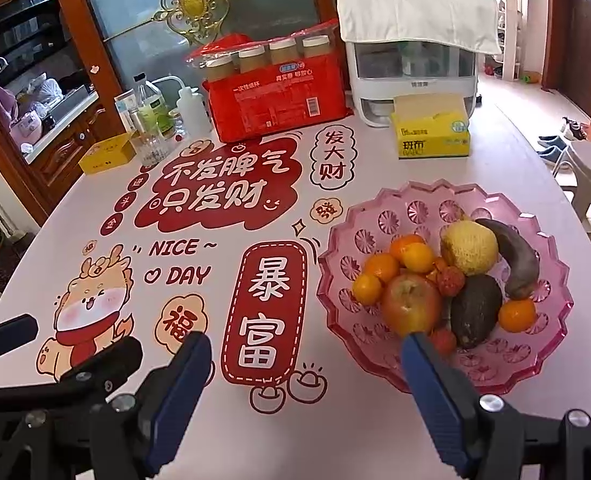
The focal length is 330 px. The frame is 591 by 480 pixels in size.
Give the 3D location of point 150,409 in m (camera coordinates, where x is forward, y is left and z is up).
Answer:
(0.075, 0.040, -0.046)

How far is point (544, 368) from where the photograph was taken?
0.27 metres

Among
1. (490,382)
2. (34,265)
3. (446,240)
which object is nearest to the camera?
(490,382)

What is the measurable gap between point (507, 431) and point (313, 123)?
0.70 meters

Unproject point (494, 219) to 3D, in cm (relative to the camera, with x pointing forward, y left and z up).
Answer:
(36.1, -25.0, 2.7)

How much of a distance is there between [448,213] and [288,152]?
0.35 m

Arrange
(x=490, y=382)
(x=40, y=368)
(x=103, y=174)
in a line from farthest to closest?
(x=103, y=174), (x=40, y=368), (x=490, y=382)

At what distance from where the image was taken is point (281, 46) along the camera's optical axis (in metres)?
0.59

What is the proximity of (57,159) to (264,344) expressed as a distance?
1.70 metres

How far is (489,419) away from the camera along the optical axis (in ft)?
0.22

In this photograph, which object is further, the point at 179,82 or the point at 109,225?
the point at 179,82

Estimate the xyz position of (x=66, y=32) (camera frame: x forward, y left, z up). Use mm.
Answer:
(1677, 1764, 1596)

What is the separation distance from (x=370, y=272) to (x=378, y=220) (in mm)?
81

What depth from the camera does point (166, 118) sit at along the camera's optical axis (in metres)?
0.78

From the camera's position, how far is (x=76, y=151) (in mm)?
1521

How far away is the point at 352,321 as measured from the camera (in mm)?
310

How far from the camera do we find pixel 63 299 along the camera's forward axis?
48.9 cm

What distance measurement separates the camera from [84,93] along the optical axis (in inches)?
62.69

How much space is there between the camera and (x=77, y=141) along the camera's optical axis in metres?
1.53

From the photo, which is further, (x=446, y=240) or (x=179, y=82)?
(x=179, y=82)

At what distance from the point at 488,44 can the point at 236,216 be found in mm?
550

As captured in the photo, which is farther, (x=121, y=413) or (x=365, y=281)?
(x=365, y=281)

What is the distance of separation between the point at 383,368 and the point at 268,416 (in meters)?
0.14
